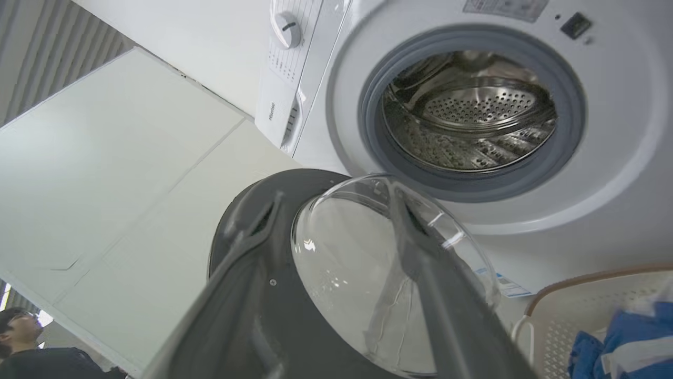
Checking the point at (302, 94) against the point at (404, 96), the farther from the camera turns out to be the point at (404, 96).
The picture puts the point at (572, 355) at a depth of 45.4 centimetres.
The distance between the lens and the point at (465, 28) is 31.9 centimetres.
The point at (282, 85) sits 52.8 centimetres from the camera.
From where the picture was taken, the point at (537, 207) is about 46.3 centimetres away.
